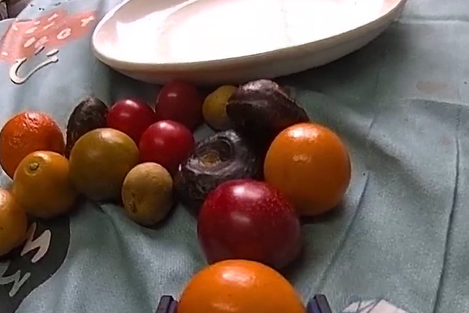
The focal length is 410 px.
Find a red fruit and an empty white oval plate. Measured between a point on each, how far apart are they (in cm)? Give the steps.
Red fruit: pixel (248, 223), depth ≈ 14.3 cm
Empty white oval plate: pixel (252, 14), depth ≈ 32.5 cm
Offset in the image plane ≈ 17.1 cm
Depth offset = 32.5 - 14.3 = 18.2 cm
Straight-line distance = √(offset in the image plane² + depth offset²) = √(17.1² + 18.2²) = 25.0 cm
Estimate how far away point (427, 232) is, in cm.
15.4
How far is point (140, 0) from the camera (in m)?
0.356
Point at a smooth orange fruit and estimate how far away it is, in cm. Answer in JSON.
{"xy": [243, 310], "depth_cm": 10.8}
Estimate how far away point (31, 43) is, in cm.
40.7
